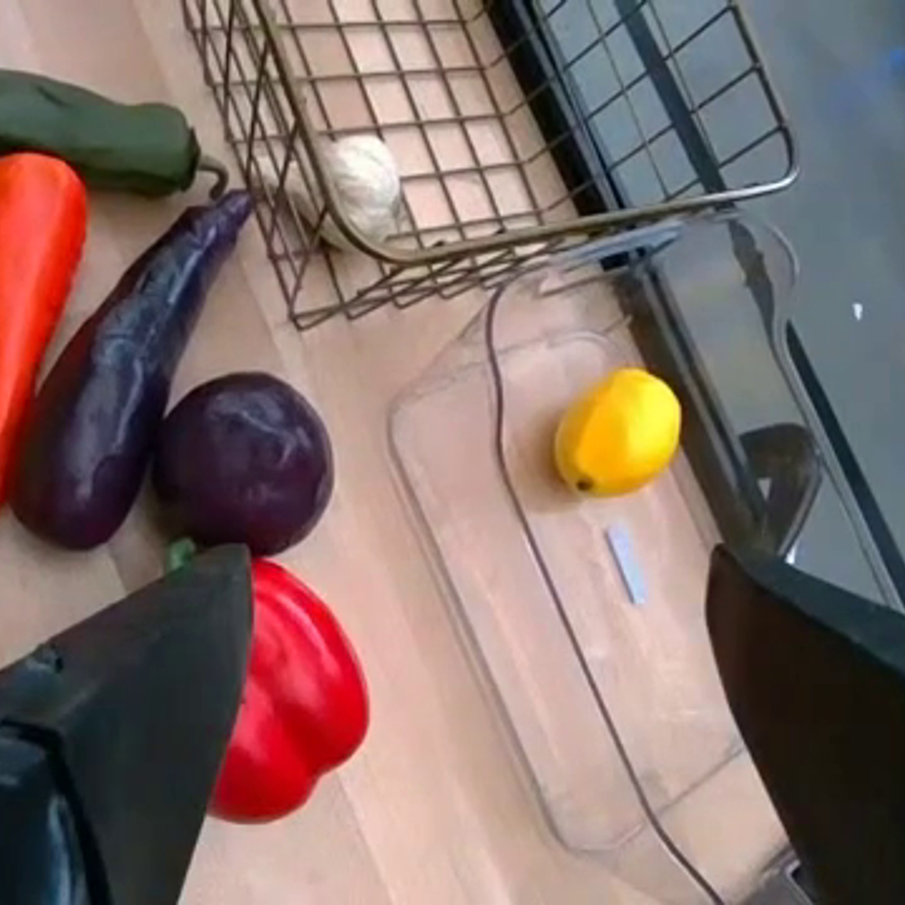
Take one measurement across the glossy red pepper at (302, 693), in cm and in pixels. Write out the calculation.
Real span ~ 7.1 cm
Edge pixels: (281, 818), (318, 598)
Span in the image = sqrt((318 - 281)**2 + (818 - 598)**2) = 223 px
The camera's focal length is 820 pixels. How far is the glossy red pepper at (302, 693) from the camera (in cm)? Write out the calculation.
Depth = focal length * real span / span in the image = 820 * 7.1 / 223 = 26.1 cm
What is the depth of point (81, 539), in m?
0.279
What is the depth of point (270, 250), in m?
0.361
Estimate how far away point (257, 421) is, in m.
0.293
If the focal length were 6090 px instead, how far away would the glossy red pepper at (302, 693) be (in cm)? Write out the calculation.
Depth = focal length * real span / span in the image = 6090 * 7.1 / 223 = 193.9 cm
